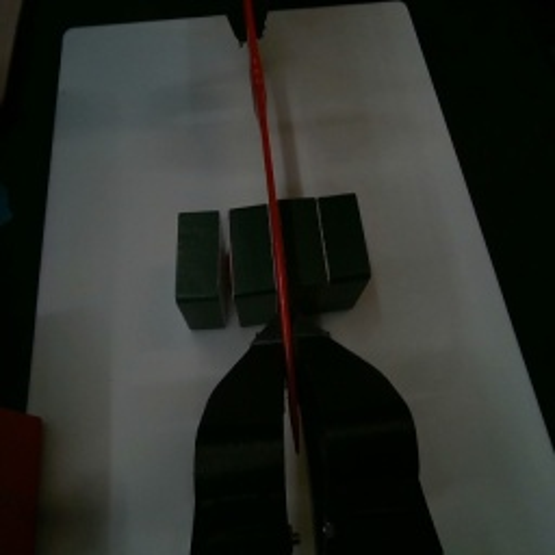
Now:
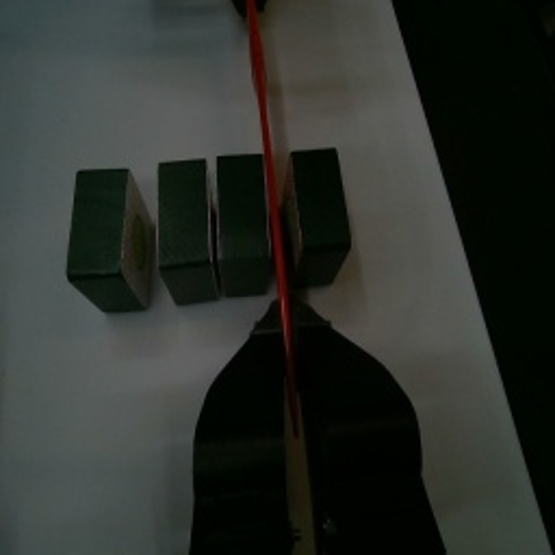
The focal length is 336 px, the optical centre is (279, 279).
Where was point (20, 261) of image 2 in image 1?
[122, 286]
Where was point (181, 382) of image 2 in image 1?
hidden
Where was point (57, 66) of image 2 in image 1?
[147, 117]
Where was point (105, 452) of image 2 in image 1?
hidden
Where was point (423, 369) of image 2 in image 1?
[482, 393]
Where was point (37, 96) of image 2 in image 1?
[132, 144]
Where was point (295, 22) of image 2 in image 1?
[353, 78]
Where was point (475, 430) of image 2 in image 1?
[534, 452]
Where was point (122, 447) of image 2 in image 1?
hidden
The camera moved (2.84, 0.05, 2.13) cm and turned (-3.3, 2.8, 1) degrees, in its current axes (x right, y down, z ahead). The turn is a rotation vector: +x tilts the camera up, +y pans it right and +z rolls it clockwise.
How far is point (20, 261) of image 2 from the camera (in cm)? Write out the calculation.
Same point in image 1: (122, 286)
Lens distortion: small
Corrected for the turn = (122, 286) rotated by (3.3, -2.8, -1) degrees = (101, 270)
Parallax in x = 101 − 20 = 81 px
Pixels from centre = 101 − 279 = -178 px
Depth = (focal length × move right − pixels from centre × move ahead) ÷ parallax = (336 × 2.84 − (-178) × 2.13) ÷ 81 = (954.24 − (-379.14)) ÷ 81 = 1333.38 ÷ 81 = 16.5 cm
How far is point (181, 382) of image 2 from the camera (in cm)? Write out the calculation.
Same point in image 1: hidden, so can't triangulate
Depth ≈ 15.0 cm
